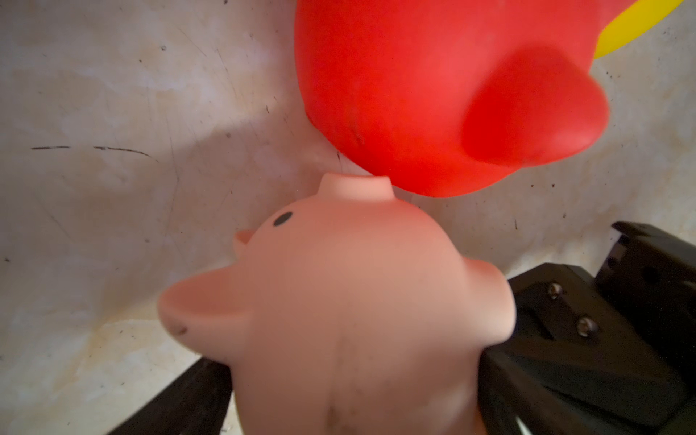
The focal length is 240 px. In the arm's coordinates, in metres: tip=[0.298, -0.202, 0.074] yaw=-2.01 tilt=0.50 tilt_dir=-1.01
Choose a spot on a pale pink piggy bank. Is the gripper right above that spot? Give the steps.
Pale pink piggy bank: pixel (351, 319)
Spot straight below the gripper: (351, 353)
Error right in the picture ≈ -0.009 m
Error up in the picture ≈ 0.026 m
Picture right, in the arm's axes = (cos(yaw), sin(yaw)) = (cos(-2.01), sin(-2.01)) = (-0.425, -0.905)
Picture up, in the arm's axes = (-sin(yaw), cos(yaw)) = (0.905, -0.425)
Move = error right × picture right + error up × picture up = -0.009 × (-0.425, -0.905) + 0.026 × (0.905, -0.425) = (0.027, -0.003) m
New position = tip + move = (0.298, -0.202) + (0.027, -0.003) = (0.325, -0.205) m
Length of the move = √(0.027² + (-0.003)²) = 0.027 m
Lined up (within 0.02 m)? 0.027 ≥ 0.02, so no
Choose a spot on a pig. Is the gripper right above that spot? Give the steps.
Pig: pixel (450, 92)
Spot straight below the gripper: (351, 353)
Error right in the picture ≈ 0.020 m
Error up in the picture ≈ 0.084 m
Picture right, in the arm's axes = (cos(yaw), sin(yaw)) = (cos(-2.01), sin(-2.01)) = (-0.425, -0.905)
Picture up, in the arm's axes = (-sin(yaw), cos(yaw)) = (0.905, -0.425)
Move = error right × picture right + error up × picture up = 0.020 × (-0.425, -0.905) + 0.084 × (0.905, -0.425) = (0.068, -0.054) m
New position = tip + move = (0.298, -0.202) + (0.068, -0.054) = (0.366, -0.256) m
Length of the move = √(0.068² + (-0.054)²) = 0.087 m
Lined up (within 0.02 m)? 0.087 ≥ 0.02, so no
